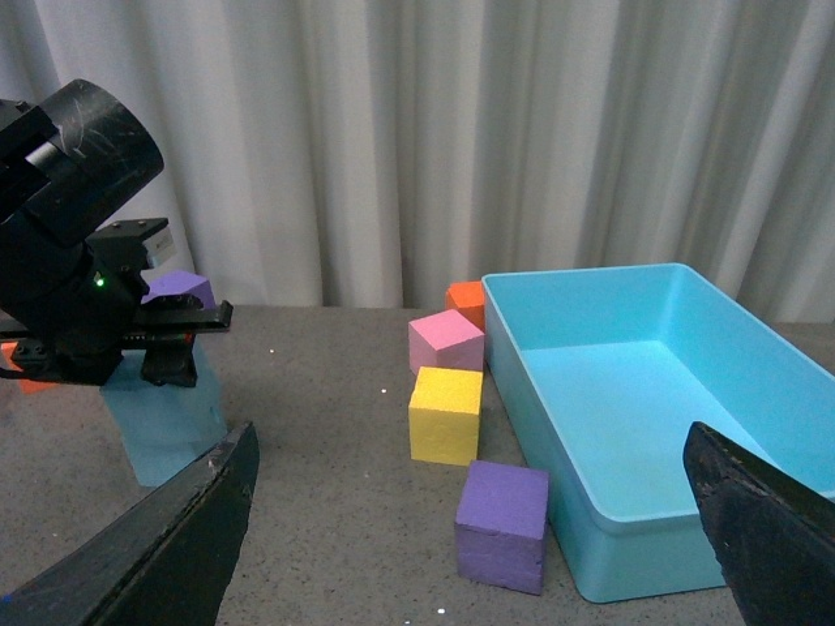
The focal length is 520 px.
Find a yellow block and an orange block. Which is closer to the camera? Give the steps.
Yellow block: pixel (445, 407), depth: about 42.7 cm
Orange block: pixel (465, 296), depth: about 62.2 cm
Depths: 42.7 < 62.2
Closer to the camera: yellow block
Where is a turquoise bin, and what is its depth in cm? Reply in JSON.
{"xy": [609, 357], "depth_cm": 60.6}
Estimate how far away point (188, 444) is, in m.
0.415
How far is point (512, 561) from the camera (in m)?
0.341
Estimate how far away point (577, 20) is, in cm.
55.9
